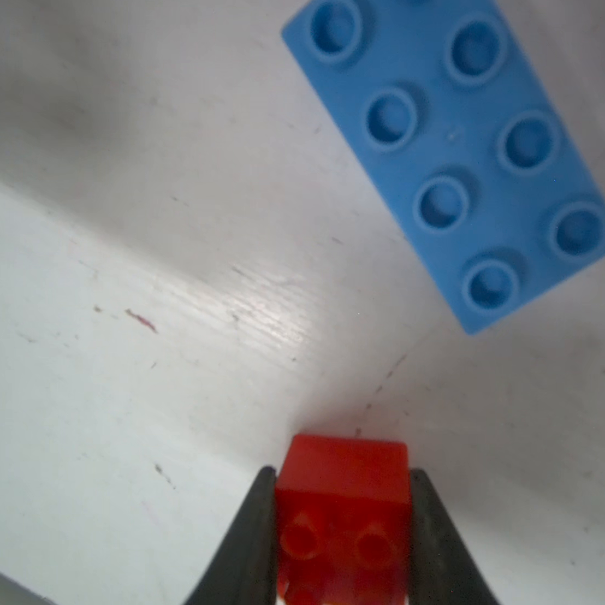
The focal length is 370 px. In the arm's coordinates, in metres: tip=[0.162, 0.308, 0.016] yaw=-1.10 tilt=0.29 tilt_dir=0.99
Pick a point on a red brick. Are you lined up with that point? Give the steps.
Red brick: pixel (344, 521)
Spot straight below the gripper: (339, 490)
Error right in the picture ~ 0.004 m
Error up in the picture ~ 0.003 m
Picture right, in the arm's axes = (cos(yaw), sin(yaw)) = (cos(-1.10), sin(-1.10)) = (0.454, -0.891)
Picture up, in the arm's axes = (-sin(yaw), cos(yaw)) = (0.891, 0.454)
Move = error right * picture right + error up * picture up = 0.004 * (0.454, -0.891) + 0.003 * (0.891, 0.454) = (0.004, -0.002) m
New position = tip + move = (0.162, 0.308) + (0.004, -0.002) = (0.166, 0.306) m
Distance to move = sqrt(0.004**2 + (-0.002)**2) = 0.004 m
Lined up (within 0.02 m)? 0.004 < 0.02, so yes
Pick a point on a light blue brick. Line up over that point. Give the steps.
Light blue brick: pixel (454, 137)
Spot straight below the gripper: (339, 490)
Error right in the picture ~ 0.022 m
Error up in the picture ~ 0.079 m
Picture right, in the arm's axes = (cos(yaw), sin(yaw)) = (cos(-1.10), sin(-1.10)) = (0.454, -0.891)
Picture up, in the arm's axes = (-sin(yaw), cos(yaw)) = (0.891, 0.454)
Move = error right * picture right + error up * picture up = 0.022 * (0.454, -0.891) + 0.079 * (0.891, 0.454) = (0.080, 0.016) m
New position = tip + move = (0.162, 0.308) + (0.080, 0.016) = (0.242, 0.324) m
Distance to move = sqrt(0.080**2 + 0.016**2) = 0.082 m
Lined up already (within 0.02 m)? 0.082 >= 0.02, so no
